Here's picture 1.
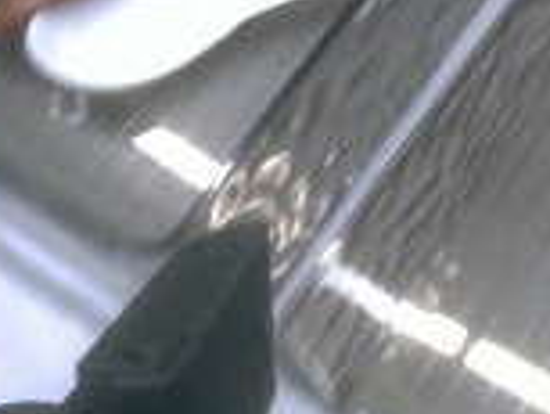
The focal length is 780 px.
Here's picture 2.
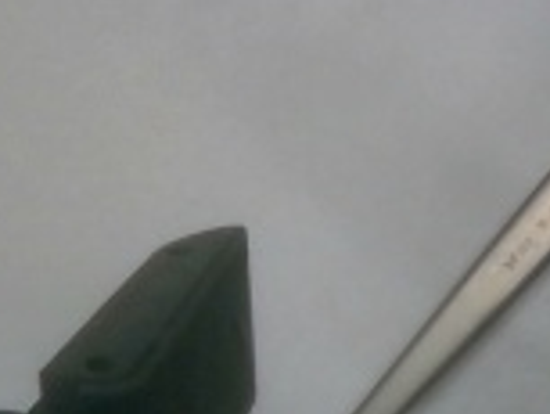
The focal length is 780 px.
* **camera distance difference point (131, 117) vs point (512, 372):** 38 mm.
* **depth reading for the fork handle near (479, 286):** 157 mm.
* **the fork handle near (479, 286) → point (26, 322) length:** 100 mm.
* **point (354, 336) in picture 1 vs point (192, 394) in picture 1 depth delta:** 142 mm.
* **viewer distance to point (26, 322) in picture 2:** 185 mm.
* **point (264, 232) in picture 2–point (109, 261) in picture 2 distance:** 35 mm.
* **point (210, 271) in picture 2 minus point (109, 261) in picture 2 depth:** -96 mm.
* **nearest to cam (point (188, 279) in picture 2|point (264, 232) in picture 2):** Point (188, 279) in picture 2.
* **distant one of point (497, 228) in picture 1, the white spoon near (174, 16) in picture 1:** The white spoon near (174, 16) in picture 1.
